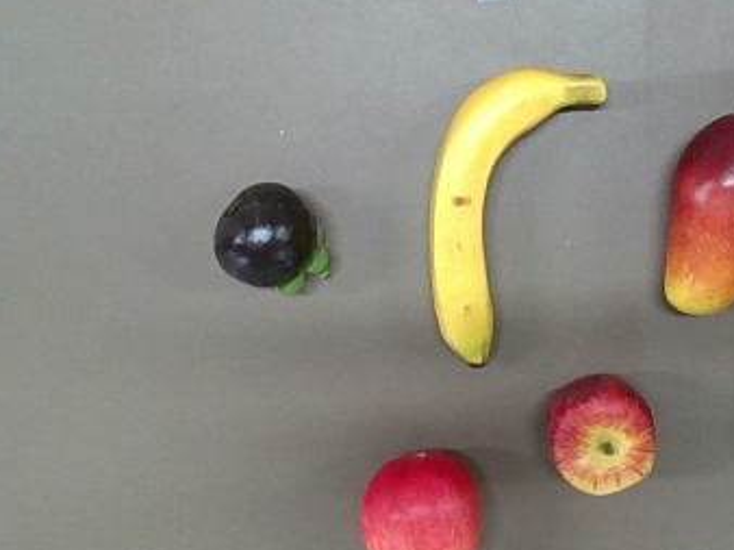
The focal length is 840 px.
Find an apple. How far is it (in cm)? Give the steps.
Position in the image: (602, 431)
Edge pixels: (601, 375), (601, 494)
Size in pixels = 494 − 375 = 119 px
Real size ≈ 7.0 cm
Distance = focal length × real size / size in pixels = 840 × 7.0 / 119 = 49.4 cm
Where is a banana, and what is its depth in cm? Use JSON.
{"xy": [515, 101], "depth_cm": 48.7}
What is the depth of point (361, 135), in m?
0.525
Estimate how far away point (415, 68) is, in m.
0.518
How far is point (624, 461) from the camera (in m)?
0.490
